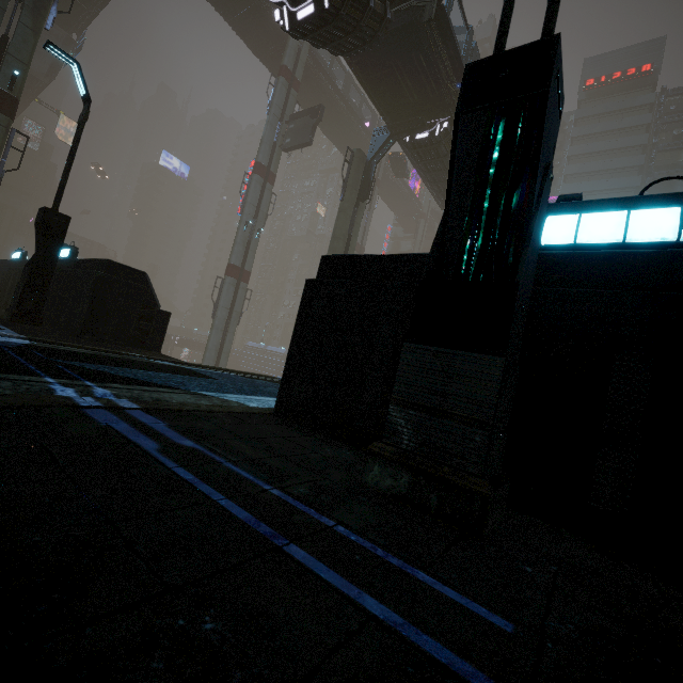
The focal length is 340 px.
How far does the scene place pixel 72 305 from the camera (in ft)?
27.5

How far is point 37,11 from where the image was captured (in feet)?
56.2

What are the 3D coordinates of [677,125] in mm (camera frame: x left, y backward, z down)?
(-45609, -46406, -29366)

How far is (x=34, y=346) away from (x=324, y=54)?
154 feet

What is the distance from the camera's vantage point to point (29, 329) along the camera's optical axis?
7535mm

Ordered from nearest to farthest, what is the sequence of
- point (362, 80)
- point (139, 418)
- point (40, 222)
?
point (139, 418), point (40, 222), point (362, 80)

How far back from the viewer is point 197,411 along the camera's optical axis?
3229mm

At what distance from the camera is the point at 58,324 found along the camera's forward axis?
8.66 m

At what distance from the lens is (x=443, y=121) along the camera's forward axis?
20.9m

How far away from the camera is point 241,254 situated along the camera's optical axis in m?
28.6

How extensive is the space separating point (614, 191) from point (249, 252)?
50.2 meters

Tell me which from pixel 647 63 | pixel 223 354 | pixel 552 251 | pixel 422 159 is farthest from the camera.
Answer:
pixel 647 63

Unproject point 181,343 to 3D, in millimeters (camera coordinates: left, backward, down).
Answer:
(28644, -61312, 287)

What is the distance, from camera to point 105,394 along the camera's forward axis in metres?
3.11

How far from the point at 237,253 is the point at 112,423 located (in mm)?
28001

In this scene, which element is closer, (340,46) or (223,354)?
(340,46)

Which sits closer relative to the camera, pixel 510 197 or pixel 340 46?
pixel 510 197

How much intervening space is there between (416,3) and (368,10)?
3787 mm

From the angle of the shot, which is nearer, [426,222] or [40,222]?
[40,222]

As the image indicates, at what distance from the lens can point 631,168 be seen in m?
46.1

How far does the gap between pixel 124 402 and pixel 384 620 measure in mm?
2665

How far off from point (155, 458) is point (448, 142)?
25.2 m

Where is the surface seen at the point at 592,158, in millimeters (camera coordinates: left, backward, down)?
(-36061, -49000, -26261)
